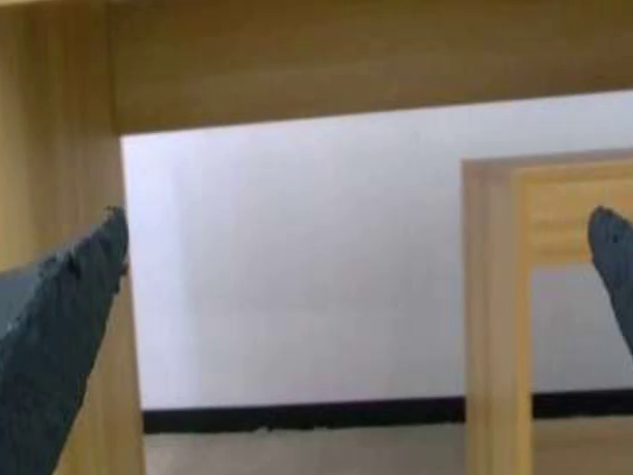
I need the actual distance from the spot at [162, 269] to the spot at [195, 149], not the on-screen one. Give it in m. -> 0.229
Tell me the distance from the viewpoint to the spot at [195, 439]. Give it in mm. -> 1320
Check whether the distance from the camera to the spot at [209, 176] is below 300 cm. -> yes
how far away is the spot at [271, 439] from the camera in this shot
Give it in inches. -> 50.7
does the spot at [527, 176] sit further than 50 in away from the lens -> no
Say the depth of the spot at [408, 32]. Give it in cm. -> 93.6
